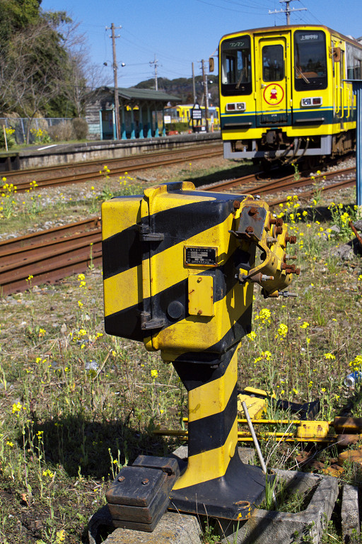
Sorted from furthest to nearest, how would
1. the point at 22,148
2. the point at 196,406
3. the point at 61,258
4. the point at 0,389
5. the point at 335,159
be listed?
the point at 22,148 → the point at 335,159 → the point at 61,258 → the point at 0,389 → the point at 196,406

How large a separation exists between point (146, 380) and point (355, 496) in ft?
5.95

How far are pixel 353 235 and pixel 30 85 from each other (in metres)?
37.0

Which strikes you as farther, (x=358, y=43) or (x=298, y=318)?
(x=358, y=43)

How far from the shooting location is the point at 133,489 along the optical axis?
2.22m

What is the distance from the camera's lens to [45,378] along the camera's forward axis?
404 centimetres

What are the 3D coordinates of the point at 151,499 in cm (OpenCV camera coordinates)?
(-11, 88, 218)

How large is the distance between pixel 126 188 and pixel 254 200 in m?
11.7

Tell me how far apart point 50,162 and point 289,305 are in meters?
16.4

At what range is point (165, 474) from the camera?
234 centimetres

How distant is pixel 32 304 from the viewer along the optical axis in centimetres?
588

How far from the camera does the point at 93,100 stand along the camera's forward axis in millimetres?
47000

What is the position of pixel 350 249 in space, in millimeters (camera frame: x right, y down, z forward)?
(1950, -256, 6480)

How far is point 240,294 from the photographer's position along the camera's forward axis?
2461 mm

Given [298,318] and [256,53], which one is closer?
[298,318]

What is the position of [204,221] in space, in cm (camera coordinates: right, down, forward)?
(9, -20, 219)

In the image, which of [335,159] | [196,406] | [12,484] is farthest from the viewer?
[335,159]

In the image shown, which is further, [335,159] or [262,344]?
[335,159]

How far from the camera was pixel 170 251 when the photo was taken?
2.28 meters

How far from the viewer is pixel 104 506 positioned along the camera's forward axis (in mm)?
2449

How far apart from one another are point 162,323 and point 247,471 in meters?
0.80

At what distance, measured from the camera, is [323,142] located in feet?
41.1

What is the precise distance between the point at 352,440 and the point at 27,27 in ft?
134
